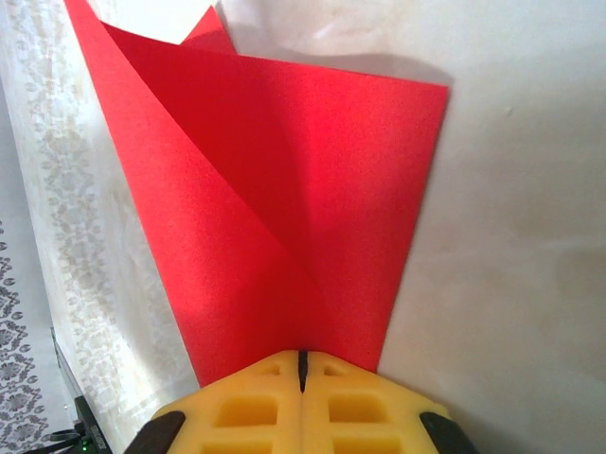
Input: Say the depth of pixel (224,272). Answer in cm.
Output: About 9.7 cm.
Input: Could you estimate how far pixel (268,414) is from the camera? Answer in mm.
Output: Roughly 71 mm from the viewpoint.
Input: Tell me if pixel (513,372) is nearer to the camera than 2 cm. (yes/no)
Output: no
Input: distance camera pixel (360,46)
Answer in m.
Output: 0.067 m, roughly.
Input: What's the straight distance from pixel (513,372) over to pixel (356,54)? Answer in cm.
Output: That's roughly 6.0 cm.
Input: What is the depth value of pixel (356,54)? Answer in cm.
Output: 6.8 cm, roughly.
